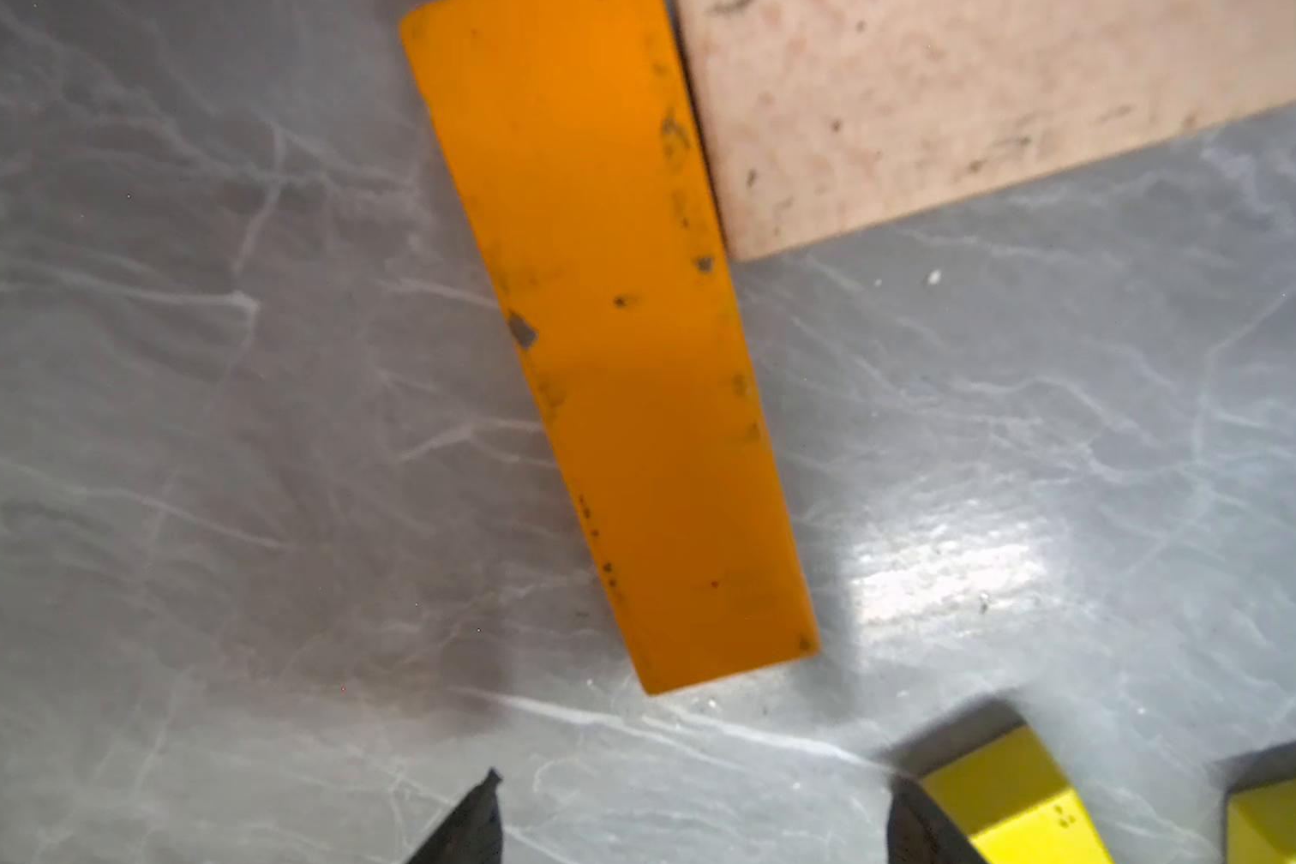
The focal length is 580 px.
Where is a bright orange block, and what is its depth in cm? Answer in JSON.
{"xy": [549, 75], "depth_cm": 6.2}
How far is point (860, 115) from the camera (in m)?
0.06
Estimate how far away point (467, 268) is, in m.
0.08
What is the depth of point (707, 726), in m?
0.11
